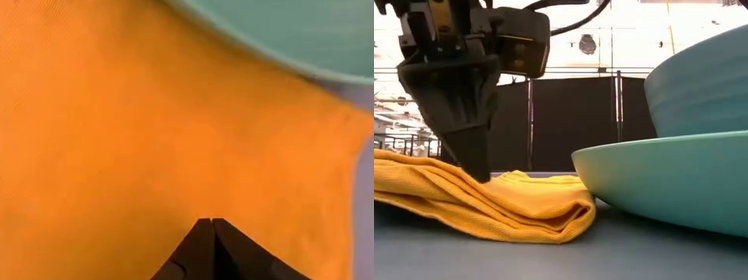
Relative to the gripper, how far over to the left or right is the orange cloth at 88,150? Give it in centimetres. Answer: 4.2 cm to the left
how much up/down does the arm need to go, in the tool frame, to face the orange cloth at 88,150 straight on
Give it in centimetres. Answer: 2.5 cm up
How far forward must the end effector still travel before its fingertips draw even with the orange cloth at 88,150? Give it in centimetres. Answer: 1.0 cm
